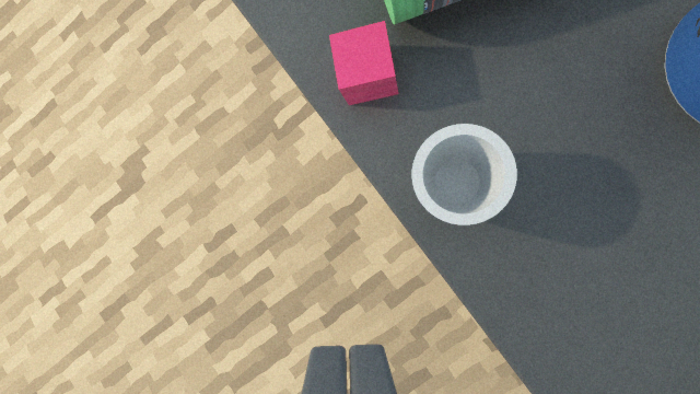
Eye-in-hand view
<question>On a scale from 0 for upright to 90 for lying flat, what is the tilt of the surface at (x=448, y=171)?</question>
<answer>90 degrees</answer>
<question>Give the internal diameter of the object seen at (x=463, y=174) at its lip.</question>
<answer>3.5 cm</answer>
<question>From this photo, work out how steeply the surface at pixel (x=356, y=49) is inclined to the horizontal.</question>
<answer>0 degrees</answer>
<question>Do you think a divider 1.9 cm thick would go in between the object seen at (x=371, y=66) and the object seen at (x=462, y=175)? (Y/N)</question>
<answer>Y</answer>
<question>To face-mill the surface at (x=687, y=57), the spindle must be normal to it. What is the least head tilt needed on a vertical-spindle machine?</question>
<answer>90 degrees</answer>
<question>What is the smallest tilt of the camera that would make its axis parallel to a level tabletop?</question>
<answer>79 degrees</answer>
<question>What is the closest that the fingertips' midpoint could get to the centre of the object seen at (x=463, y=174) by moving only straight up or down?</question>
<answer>6.6 cm</answer>
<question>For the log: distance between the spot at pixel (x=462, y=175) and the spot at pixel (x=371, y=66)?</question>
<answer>7.4 cm</answer>
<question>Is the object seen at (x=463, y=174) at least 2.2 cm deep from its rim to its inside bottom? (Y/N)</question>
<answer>Y</answer>
